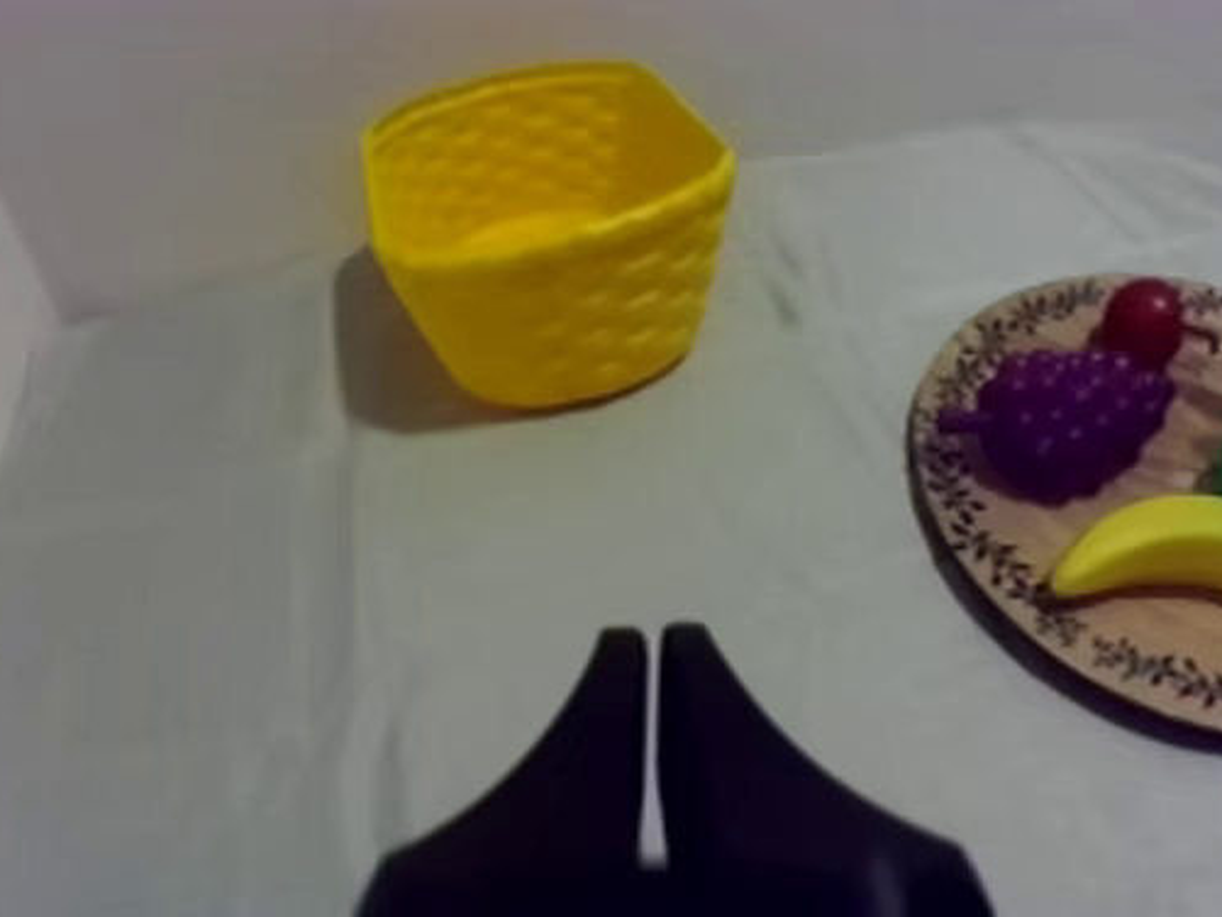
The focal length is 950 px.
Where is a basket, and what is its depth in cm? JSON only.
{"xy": [550, 174], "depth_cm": 63.9}
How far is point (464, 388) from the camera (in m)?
0.518
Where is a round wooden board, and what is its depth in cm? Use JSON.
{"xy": [1181, 649], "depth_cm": 34.8}
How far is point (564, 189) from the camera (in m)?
0.647
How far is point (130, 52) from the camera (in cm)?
55.2
